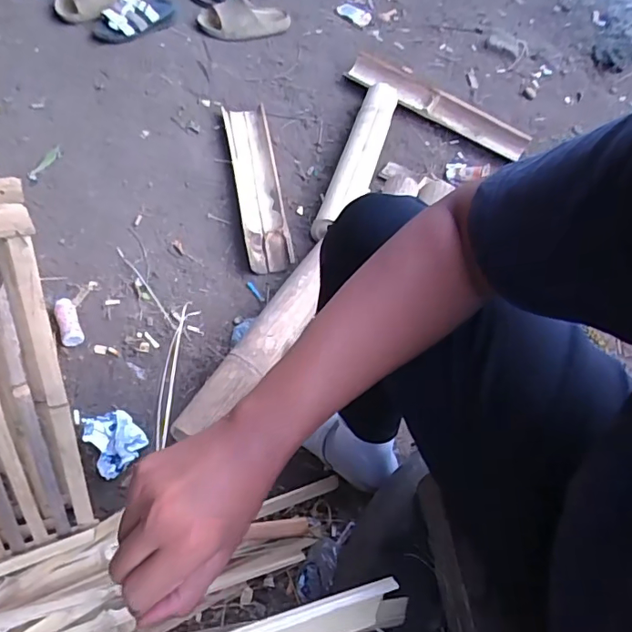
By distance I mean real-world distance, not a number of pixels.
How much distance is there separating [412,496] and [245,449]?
0.38m

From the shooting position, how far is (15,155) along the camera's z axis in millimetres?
1111

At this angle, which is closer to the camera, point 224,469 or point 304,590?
point 224,469

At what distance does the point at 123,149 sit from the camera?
45.73 inches

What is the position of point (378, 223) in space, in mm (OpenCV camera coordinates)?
(64, -95, 525)

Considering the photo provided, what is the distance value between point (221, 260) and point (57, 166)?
0.43m

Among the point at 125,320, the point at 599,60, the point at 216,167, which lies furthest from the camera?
the point at 599,60

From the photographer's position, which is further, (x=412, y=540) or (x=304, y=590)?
(x=304, y=590)

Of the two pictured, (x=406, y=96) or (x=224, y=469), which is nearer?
(x=224, y=469)

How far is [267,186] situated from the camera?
1175 mm

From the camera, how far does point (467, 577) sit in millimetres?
541

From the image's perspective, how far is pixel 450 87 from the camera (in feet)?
4.73

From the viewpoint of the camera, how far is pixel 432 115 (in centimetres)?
136.5

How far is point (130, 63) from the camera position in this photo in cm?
128.0

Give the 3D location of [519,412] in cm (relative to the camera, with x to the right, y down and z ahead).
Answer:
(17.6, 8.4, 44.4)

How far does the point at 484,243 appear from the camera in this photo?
36.6 cm

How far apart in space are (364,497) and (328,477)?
7.2 centimetres

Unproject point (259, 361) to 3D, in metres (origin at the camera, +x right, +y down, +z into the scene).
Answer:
(-0.098, 0.078, 0.883)

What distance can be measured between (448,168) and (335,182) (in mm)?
324

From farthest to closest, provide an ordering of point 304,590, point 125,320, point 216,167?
point 216,167
point 125,320
point 304,590

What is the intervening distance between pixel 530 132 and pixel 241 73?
2.605 feet

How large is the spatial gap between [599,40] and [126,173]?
1.55 meters

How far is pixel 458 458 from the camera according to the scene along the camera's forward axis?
1.534ft
